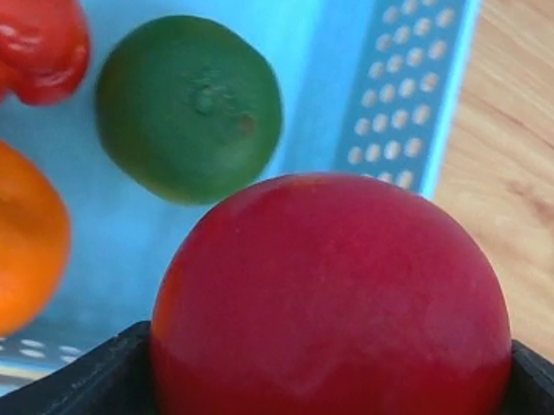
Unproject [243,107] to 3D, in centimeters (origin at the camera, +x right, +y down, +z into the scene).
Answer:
(-1.3, -3.9, 24.9)

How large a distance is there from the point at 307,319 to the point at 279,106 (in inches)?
6.78

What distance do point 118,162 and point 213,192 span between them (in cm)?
4.1

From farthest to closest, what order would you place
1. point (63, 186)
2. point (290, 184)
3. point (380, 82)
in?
point (380, 82) > point (63, 186) > point (290, 184)

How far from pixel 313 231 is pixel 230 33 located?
159mm

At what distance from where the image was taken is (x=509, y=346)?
12.0cm

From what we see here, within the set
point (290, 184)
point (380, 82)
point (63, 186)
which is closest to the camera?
point (290, 184)

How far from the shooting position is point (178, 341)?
11.2 centimetres

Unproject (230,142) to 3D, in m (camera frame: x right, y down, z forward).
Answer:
(-0.018, -0.025, 0.251)

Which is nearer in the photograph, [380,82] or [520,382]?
[520,382]

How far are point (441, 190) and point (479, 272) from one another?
24.8 cm

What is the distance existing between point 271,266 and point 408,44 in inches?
8.35

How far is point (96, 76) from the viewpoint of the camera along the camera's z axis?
0.934ft

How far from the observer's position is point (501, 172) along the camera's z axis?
37.4cm

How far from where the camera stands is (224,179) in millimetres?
256

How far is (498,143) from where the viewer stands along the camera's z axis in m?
0.373

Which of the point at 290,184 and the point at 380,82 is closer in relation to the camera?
the point at 290,184

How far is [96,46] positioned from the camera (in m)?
0.285

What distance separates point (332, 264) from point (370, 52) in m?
0.237

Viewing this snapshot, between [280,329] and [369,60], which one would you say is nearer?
[280,329]

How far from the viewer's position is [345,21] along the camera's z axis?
12.96 inches

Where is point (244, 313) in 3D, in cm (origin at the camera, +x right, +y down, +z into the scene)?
(-0.5, 1.8, 10.5)

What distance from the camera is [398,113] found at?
0.282m
